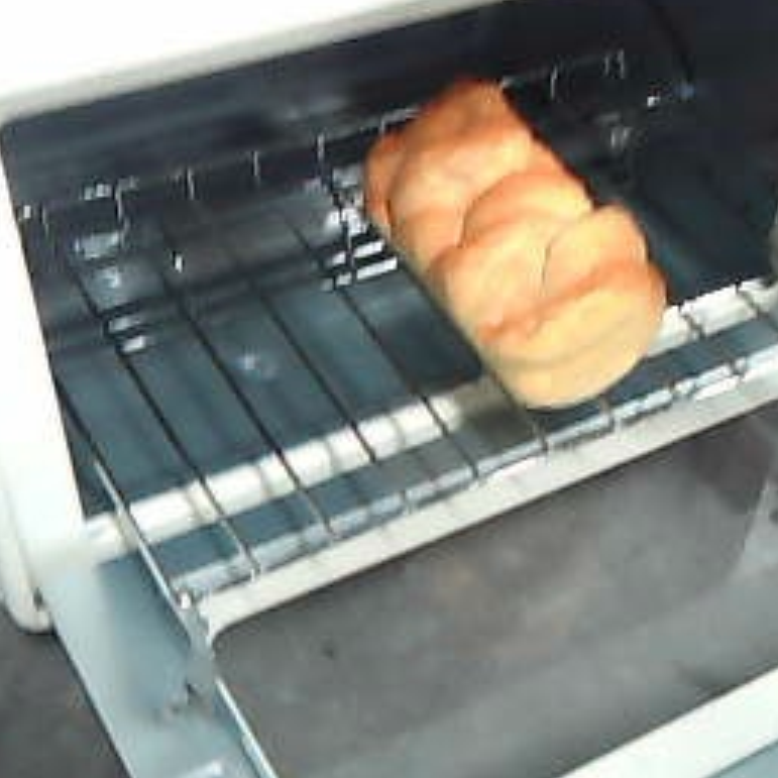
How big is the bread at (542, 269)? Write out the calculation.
Actual span ≈ 10.2 cm
Edges: (418, 115), (625, 372)
Apparent span = √((625 - 418)² + (372 - 115)²) = 330 px
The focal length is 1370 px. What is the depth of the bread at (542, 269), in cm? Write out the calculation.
Distance from the camera = focal length × actual span / apparent span = 1370 × 10.2 / 330 = 42.3 cm
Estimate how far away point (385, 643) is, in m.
0.43
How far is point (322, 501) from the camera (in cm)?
41.7
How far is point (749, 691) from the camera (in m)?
0.39
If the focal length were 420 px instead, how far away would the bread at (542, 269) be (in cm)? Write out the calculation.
Distance from the camera = focal length × actual span / apparent span = 420 × 10.2 / 330 = 13.0 cm
